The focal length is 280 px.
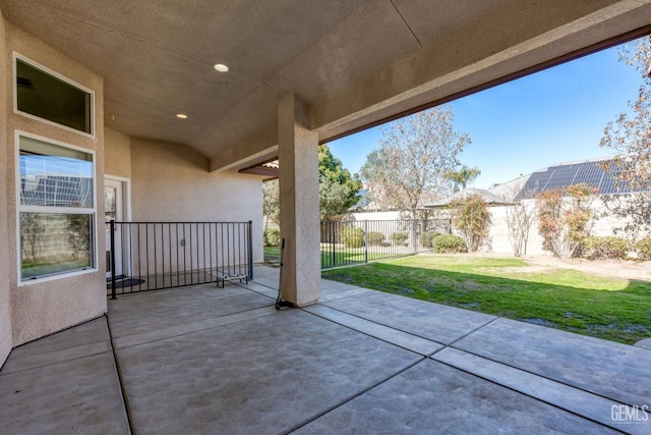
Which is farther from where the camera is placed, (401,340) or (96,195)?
(96,195)

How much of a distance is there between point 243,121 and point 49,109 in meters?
2.73

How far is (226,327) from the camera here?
3.37m

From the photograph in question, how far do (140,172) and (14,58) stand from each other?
12.6 feet

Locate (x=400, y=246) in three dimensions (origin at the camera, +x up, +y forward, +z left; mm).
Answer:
(-1183, 11719, -3104)

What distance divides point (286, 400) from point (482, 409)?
1.31 m

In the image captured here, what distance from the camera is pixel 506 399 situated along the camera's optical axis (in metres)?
1.96

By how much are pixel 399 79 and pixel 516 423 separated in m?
3.20

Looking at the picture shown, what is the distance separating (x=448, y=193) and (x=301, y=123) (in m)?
10.5

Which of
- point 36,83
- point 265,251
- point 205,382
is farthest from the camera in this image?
point 265,251

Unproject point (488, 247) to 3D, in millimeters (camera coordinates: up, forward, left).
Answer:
(-1076, 10297, -5956)

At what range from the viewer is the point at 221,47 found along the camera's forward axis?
3270 millimetres

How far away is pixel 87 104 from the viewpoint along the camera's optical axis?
3.78m

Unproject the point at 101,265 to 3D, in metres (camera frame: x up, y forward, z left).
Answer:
(-0.65, 3.85, 3.06)

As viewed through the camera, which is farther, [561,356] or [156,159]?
[156,159]

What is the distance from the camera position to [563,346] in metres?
2.75

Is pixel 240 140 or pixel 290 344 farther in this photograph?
pixel 240 140

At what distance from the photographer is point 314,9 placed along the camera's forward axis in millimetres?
2717

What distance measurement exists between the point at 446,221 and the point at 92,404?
1139 centimetres

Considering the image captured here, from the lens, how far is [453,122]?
38.1ft

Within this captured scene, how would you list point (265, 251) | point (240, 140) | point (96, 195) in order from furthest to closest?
point (265, 251)
point (240, 140)
point (96, 195)

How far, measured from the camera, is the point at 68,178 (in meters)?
3.51

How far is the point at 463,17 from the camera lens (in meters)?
2.56
